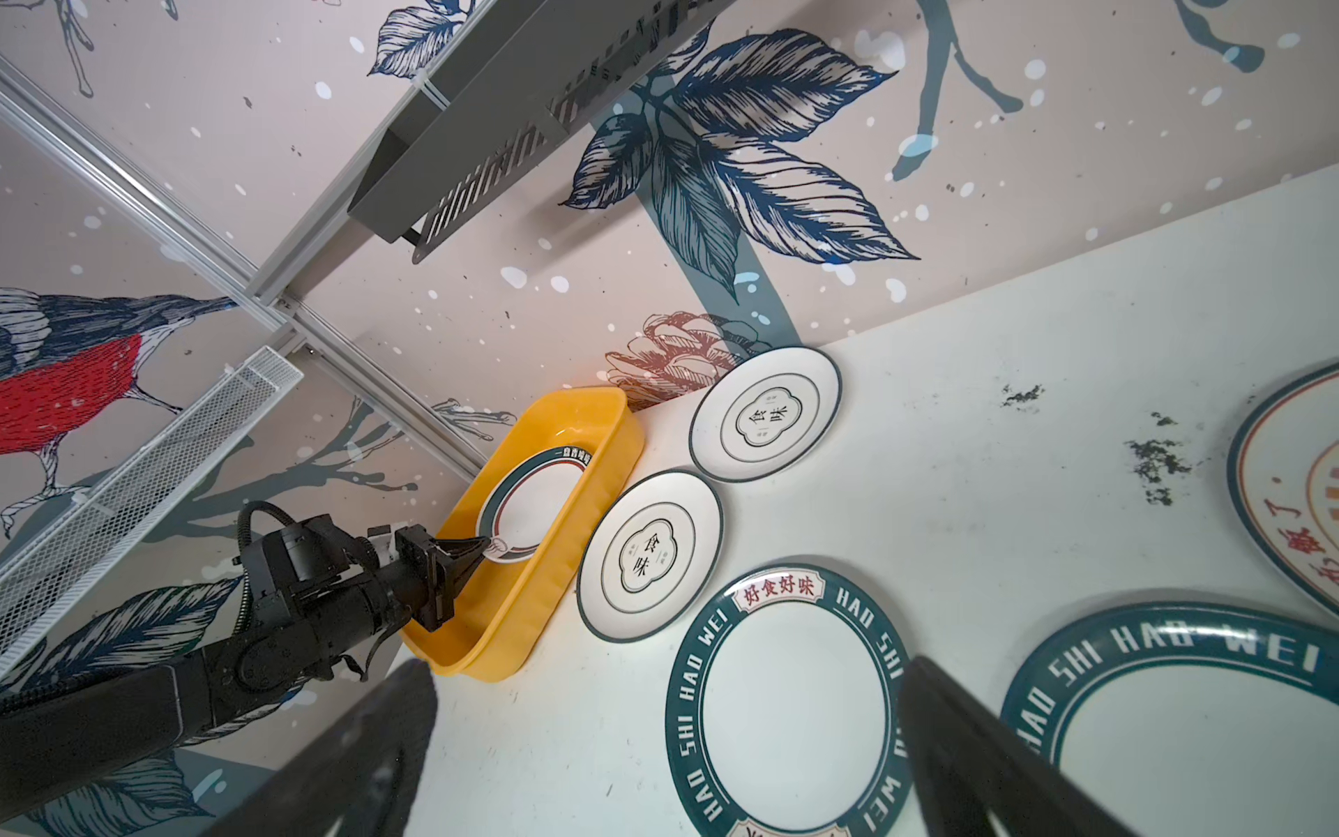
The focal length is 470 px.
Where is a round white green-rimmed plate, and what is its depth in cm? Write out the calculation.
Position in the image: (764, 413)
Opposite edges: (693, 460), (837, 368)
Apparent span = sqrt((837 - 693)**2 + (460 - 368)**2) = 171 px
Physical span ~ 18.0 cm
Distance from the camera = focal length * physical span / apparent span = 470 * 18.0 / 171 = 49.5 cm
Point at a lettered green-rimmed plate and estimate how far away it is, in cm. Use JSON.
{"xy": [1174, 702], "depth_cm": 22.8}
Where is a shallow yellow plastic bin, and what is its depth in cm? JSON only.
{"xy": [509, 600], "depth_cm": 46.7}
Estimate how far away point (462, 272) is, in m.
0.613
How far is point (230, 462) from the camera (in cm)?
61.4
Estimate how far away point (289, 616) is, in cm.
40.3
